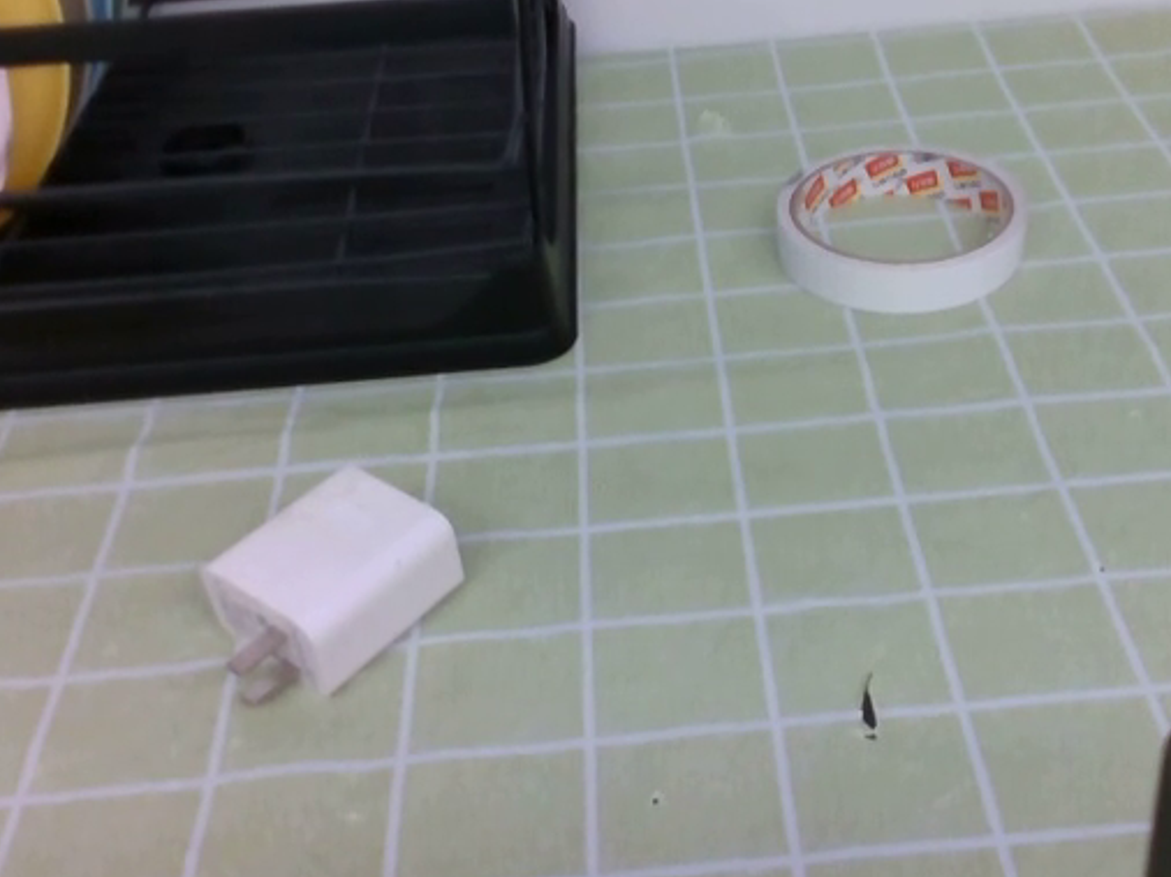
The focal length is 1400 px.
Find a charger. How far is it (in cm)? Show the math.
Pixel: (332, 579)
Opposite edges: (231, 655), (437, 509)
Apparent span = sqrt((437 - 231)^2 + (655 - 509)^2) = 252 px
Physical span ≈ 6.6 cm
Depth = focal length * physical span / apparent span = 1400 * 6.6 / 252 = 36.7 cm
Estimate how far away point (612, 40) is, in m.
0.683
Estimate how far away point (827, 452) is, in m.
0.447
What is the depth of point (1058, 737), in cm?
36.2
